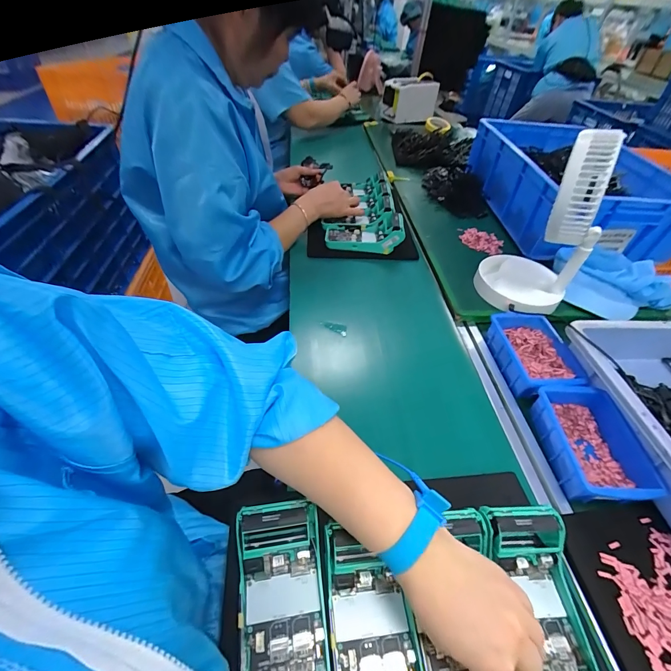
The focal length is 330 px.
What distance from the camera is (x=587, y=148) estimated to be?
0.425 m

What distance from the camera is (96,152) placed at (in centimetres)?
86.7

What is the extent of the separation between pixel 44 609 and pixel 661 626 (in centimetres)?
50.1

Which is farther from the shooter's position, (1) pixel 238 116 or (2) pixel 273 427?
(1) pixel 238 116

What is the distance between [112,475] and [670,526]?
1.842 feet

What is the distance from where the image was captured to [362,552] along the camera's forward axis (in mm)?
298

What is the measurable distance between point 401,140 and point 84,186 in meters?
0.886

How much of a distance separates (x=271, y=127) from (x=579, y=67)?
1.827m

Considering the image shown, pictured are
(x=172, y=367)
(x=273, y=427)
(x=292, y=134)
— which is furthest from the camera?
(x=292, y=134)

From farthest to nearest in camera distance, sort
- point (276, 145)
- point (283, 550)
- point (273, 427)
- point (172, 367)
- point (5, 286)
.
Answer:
1. point (276, 145)
2. point (283, 550)
3. point (273, 427)
4. point (172, 367)
5. point (5, 286)

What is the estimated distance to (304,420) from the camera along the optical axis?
11.38 inches

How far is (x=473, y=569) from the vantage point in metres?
0.266

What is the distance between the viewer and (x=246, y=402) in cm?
25.5

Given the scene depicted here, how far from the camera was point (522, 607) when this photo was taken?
25.9 centimetres

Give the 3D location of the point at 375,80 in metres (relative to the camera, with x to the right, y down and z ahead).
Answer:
(0.163, -1.036, 1.348)

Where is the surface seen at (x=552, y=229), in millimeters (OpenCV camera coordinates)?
(319, -155, 488)

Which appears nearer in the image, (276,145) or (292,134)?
(292,134)

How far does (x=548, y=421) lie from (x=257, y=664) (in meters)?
0.422

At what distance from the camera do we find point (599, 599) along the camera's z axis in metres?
0.332

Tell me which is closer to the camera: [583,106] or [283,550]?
[283,550]

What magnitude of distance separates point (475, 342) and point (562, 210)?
9.08 inches

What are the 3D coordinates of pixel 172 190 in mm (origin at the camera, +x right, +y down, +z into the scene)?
(-259, -229, 527)

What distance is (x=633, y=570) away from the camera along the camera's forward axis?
1.153 ft
